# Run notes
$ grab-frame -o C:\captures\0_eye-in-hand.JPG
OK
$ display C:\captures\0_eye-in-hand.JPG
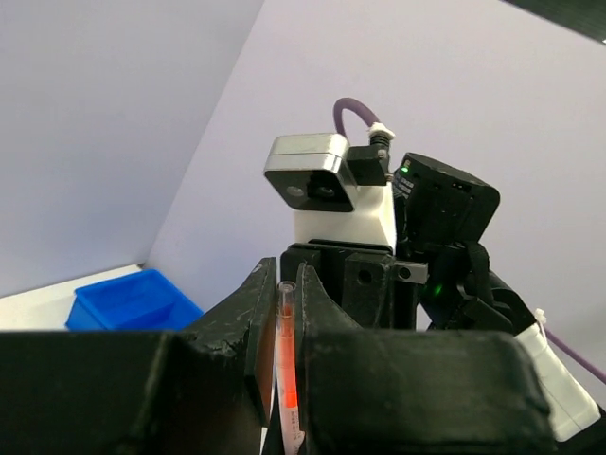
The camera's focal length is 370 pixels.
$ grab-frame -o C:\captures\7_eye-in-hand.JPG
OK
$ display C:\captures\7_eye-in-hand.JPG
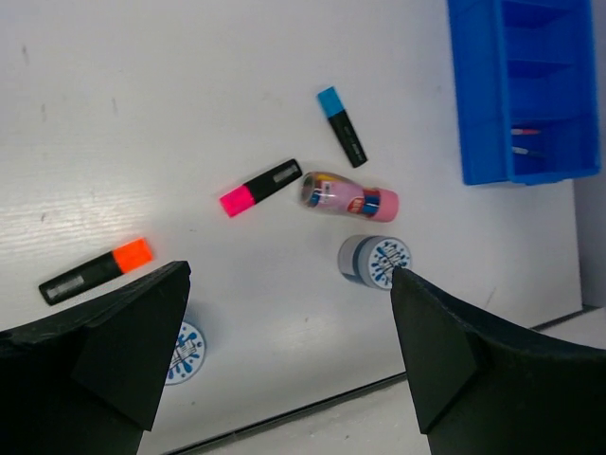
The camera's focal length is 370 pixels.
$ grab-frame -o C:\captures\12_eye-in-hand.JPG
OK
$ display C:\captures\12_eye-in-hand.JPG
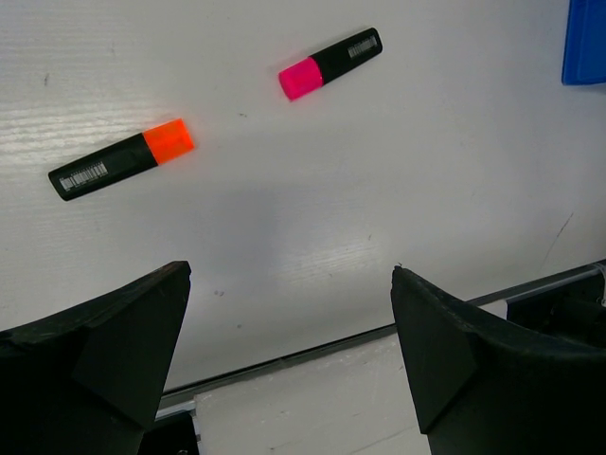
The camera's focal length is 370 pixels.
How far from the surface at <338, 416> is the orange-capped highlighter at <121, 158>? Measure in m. 0.349 m.
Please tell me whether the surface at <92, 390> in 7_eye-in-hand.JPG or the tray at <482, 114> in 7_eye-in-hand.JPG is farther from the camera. The tray at <482, 114> in 7_eye-in-hand.JPG.
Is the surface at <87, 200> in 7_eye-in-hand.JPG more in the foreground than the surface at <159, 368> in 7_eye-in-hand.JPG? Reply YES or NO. NO.
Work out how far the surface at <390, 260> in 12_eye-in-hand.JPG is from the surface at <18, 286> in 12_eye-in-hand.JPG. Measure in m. 0.340 m.
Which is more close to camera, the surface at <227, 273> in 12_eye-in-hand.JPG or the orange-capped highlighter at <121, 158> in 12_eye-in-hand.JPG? The orange-capped highlighter at <121, 158> in 12_eye-in-hand.JPG.
